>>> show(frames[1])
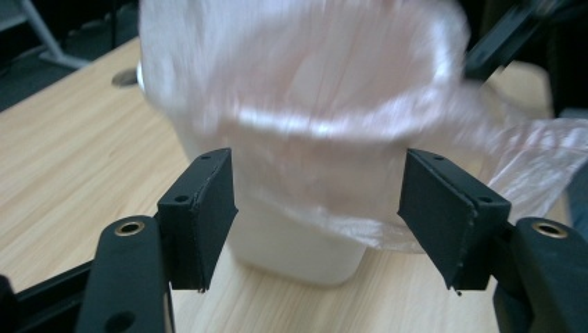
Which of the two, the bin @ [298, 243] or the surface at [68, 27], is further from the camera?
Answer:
The surface at [68, 27]
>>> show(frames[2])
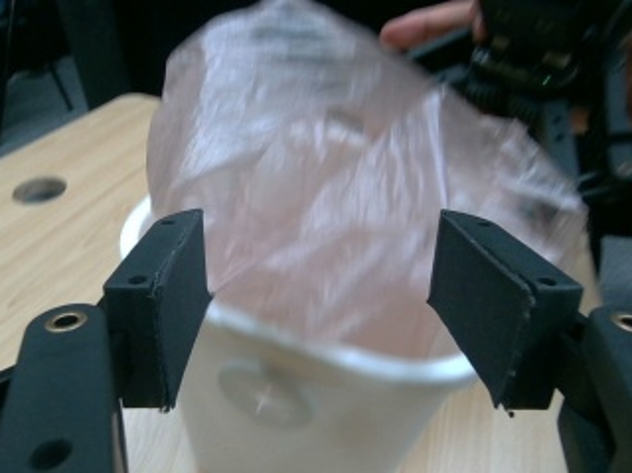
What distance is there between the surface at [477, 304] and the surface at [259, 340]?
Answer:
About 5.7 centimetres
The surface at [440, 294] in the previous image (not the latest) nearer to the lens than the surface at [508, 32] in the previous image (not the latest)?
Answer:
No
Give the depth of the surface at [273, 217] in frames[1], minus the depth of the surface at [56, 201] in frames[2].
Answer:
-22.6 centimetres
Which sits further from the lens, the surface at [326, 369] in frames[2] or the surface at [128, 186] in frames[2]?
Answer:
The surface at [128, 186] in frames[2]
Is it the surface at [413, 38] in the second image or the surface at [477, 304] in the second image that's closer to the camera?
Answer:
The surface at [477, 304] in the second image
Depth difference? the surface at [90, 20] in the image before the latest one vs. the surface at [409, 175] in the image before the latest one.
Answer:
About 187.0 centimetres
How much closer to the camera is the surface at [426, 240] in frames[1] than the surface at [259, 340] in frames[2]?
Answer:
2.5 centimetres
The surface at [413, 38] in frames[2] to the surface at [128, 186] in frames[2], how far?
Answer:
About 31.0 centimetres
